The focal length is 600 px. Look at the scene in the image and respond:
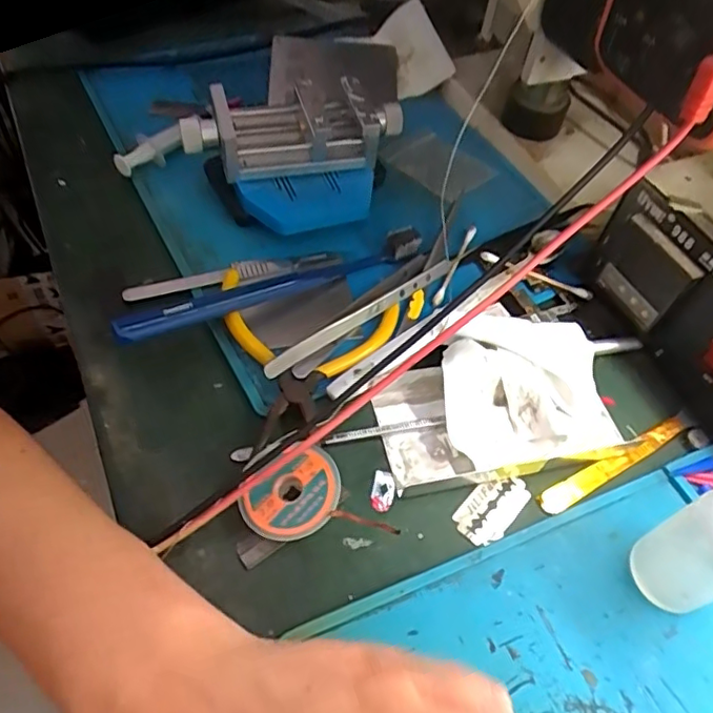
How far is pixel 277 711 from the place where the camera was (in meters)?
0.187

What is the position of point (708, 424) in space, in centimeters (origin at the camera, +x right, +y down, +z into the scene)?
(18.6, 3.6, 31.8)

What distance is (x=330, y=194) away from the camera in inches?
15.05

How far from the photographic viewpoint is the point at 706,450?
31.2 centimetres

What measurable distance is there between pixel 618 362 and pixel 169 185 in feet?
1.031

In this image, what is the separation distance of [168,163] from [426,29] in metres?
0.216

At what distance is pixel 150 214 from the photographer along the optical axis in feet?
1.326

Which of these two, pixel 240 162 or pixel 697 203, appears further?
pixel 240 162

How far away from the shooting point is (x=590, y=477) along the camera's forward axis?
0.994ft

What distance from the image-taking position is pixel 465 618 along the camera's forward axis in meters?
0.257

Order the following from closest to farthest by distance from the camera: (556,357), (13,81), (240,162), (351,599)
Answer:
(351,599), (556,357), (240,162), (13,81)

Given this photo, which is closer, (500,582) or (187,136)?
(500,582)

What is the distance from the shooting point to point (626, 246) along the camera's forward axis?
32.7 centimetres

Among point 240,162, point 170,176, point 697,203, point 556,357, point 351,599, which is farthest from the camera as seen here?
point 170,176

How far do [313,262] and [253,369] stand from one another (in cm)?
8.6

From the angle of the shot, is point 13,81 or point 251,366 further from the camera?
point 13,81

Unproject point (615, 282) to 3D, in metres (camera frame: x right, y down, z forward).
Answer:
(0.145, -0.041, 0.336)

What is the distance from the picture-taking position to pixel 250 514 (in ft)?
0.882

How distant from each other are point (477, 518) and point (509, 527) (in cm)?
1.5

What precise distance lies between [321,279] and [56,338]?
1.041 m

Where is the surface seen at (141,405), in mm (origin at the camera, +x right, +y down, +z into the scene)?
(-110, 25, 307)

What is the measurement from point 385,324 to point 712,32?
0.627 ft

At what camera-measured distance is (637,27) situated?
249mm
